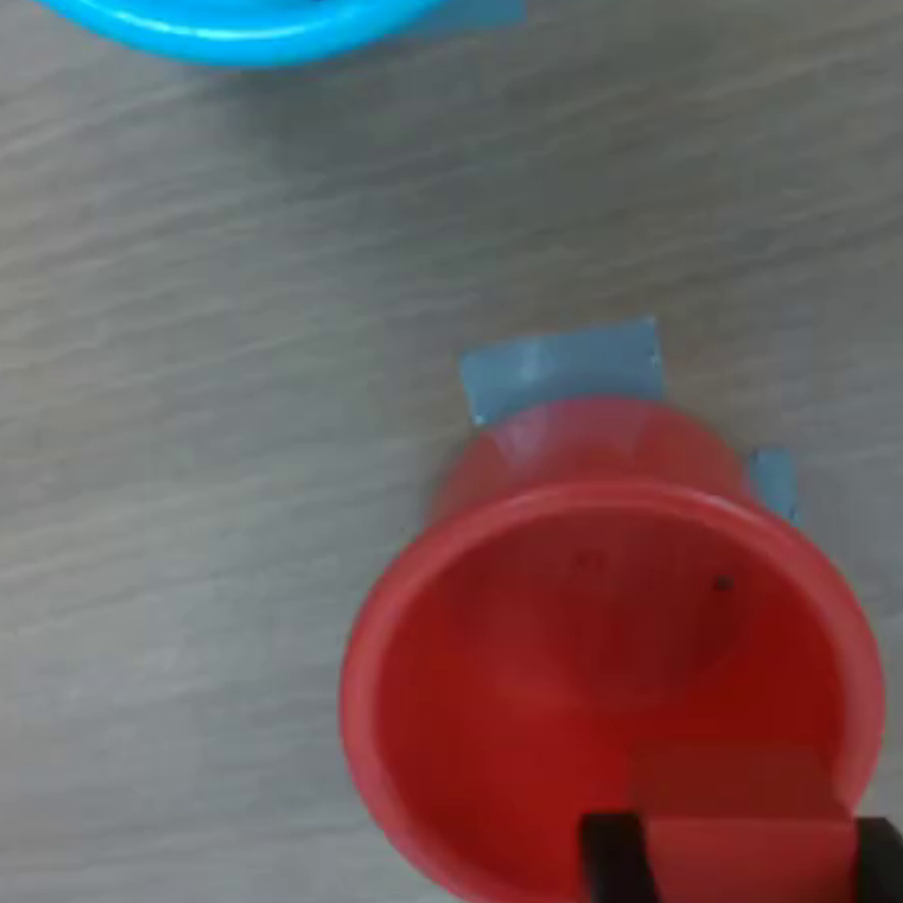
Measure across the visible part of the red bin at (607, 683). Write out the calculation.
Physical size ≈ 9.0 cm
Edge pixels: (346, 756), (819, 553)
Size in pixels = √((819 − 346)² + (756 − 553)²) = 515 px
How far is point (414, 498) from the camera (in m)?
0.28
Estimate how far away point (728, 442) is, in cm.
27.2
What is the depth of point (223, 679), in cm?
30.1
